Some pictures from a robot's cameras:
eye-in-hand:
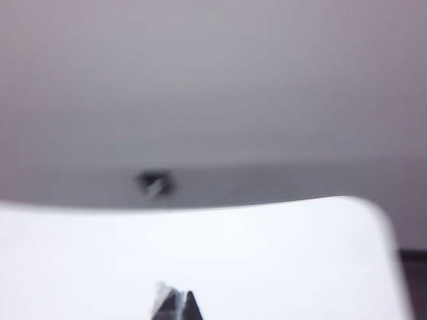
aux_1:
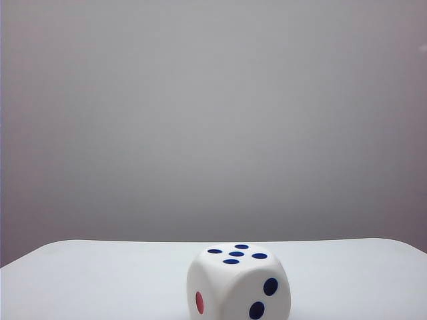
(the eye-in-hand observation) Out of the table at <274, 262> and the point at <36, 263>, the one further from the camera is the point at <36, 263>.
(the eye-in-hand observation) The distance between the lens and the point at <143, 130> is 93 cm.
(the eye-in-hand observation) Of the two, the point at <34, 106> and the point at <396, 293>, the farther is the point at <34, 106>.
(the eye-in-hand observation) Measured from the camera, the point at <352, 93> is 74 cm away.
